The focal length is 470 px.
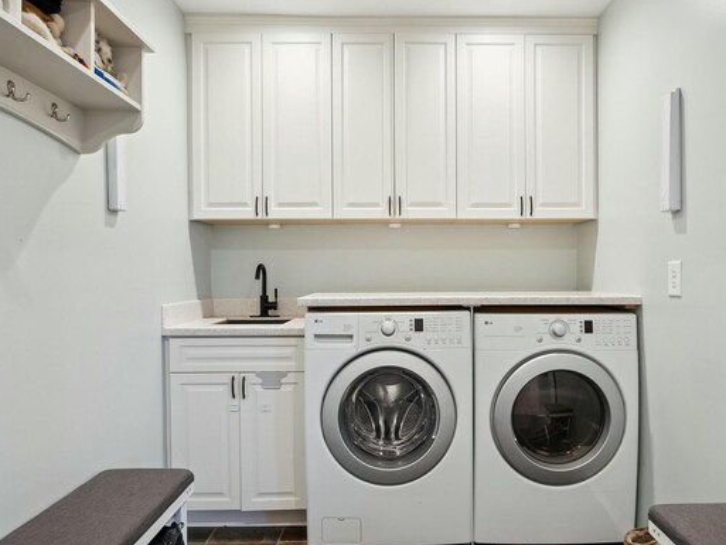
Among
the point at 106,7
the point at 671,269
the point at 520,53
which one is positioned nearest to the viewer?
the point at 106,7

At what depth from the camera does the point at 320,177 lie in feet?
8.02

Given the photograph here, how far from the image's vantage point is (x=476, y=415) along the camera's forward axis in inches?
75.2

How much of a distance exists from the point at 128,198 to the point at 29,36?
35.2 inches

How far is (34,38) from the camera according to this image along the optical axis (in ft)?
3.49

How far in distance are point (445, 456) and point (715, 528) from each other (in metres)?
0.97

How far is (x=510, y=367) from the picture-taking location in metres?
1.89

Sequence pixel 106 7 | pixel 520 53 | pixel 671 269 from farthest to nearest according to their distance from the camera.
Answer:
pixel 520 53 → pixel 671 269 → pixel 106 7

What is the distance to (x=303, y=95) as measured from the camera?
2438mm

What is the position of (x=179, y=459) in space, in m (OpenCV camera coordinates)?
(-0.80, 0.82, 2.14)

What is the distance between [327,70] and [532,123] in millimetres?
1086

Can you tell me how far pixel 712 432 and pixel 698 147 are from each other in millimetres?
929

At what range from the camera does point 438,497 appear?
1.91 metres

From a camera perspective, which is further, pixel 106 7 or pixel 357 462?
pixel 357 462

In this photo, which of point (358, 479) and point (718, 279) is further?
point (358, 479)

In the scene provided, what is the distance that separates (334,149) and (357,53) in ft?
1.64

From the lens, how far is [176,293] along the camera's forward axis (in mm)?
2325

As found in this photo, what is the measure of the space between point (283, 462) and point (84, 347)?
0.96 metres

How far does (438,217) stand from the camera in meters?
2.43

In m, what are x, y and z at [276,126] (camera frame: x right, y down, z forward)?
(-0.43, -0.74, 2.45)

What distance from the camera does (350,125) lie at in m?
2.43

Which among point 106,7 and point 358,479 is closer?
point 106,7

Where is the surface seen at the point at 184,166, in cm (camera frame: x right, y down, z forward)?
(-88, -53, 244)
